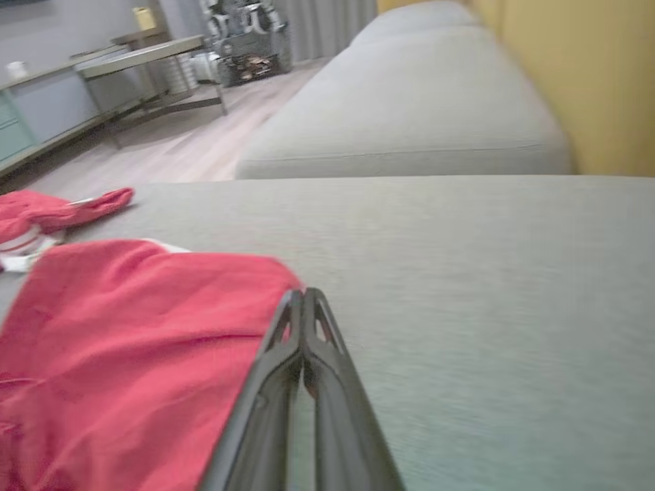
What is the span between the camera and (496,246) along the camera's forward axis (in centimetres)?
25.5

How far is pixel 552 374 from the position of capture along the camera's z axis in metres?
0.17

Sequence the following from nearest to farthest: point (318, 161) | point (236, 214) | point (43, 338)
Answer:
point (43, 338) < point (236, 214) < point (318, 161)

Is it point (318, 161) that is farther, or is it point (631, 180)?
point (318, 161)

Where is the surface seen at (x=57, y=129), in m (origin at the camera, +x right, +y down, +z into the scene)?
(-1.692, -0.737, 1.999)

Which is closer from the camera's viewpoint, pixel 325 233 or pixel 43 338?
pixel 43 338

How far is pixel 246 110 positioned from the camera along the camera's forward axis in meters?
2.29

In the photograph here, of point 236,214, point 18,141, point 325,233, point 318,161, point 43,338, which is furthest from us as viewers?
point 18,141

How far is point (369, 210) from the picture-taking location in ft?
1.06

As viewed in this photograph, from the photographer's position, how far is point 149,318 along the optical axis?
0.16m

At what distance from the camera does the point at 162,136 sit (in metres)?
2.15

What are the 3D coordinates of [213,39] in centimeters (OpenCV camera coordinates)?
(-110.4, -198.2, 328.2)

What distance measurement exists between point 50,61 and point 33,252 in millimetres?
2814

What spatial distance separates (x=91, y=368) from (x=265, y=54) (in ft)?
11.58

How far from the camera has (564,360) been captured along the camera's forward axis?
176 millimetres

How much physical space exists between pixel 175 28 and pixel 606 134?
13.295 ft

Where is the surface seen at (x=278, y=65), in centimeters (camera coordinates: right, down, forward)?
(-45.1, -163.6, 315.6)

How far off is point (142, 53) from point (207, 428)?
2.29m

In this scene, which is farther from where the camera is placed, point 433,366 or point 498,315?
point 498,315

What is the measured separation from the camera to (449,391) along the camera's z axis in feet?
0.56

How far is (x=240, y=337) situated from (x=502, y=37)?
1.48m

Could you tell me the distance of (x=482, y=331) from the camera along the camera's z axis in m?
0.20

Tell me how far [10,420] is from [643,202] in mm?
436
